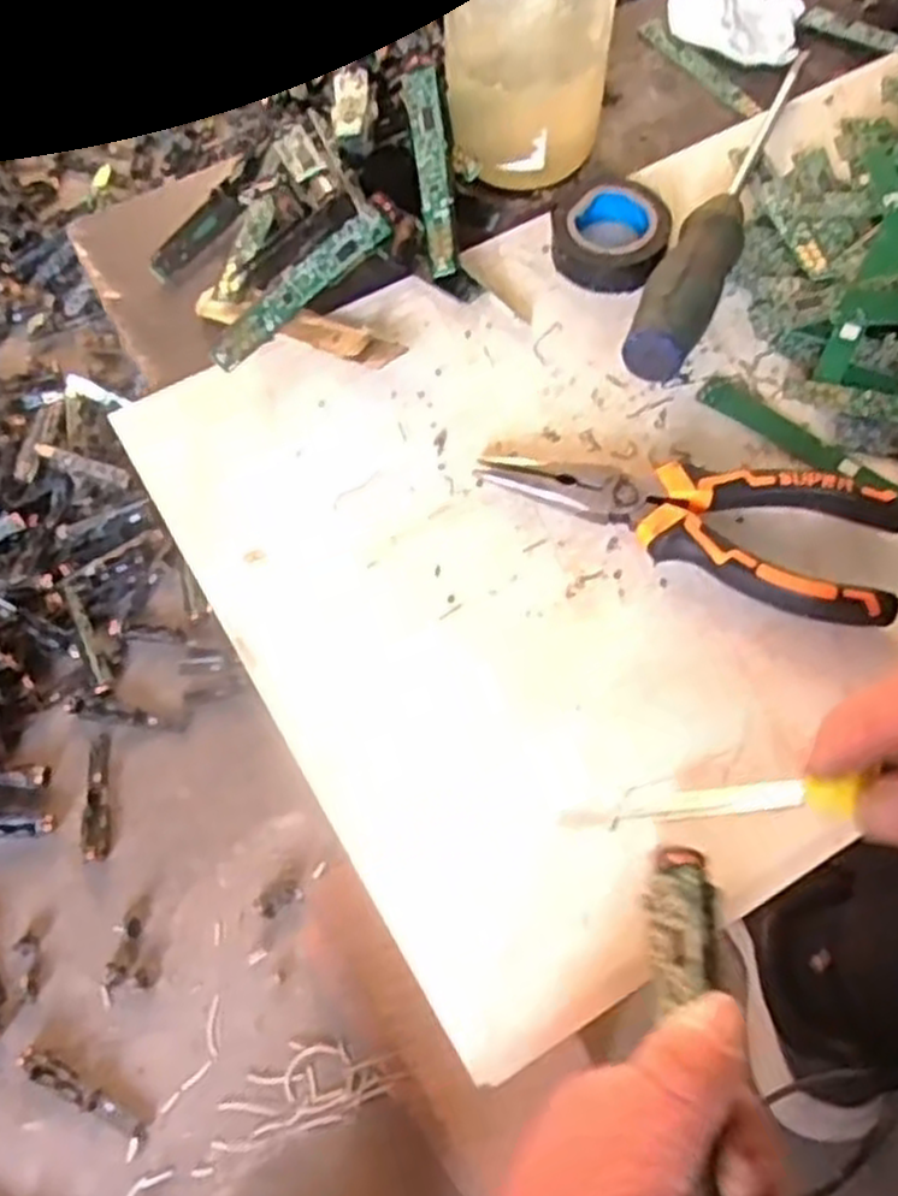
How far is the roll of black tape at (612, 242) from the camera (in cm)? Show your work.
Edges: (551, 234), (670, 234)
True size ~ 5.4 cm
Apparent size = 670 - 551 = 119 px
Focal length ~ 960 px
Depth = focal length * true size / apparent size = 960 * 5.4 / 119 = 43.6 cm
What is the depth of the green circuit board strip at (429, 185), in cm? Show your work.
Edges: (417, 67), (447, 277)
True size ~ 9.5 cm
Apparent size = sqrt((447 - 417)**2 + (277 - 67)**2) = 212 px
Depth = focal length * true size / apparent size = 960 * 9.5 / 212 = 43.0 cm
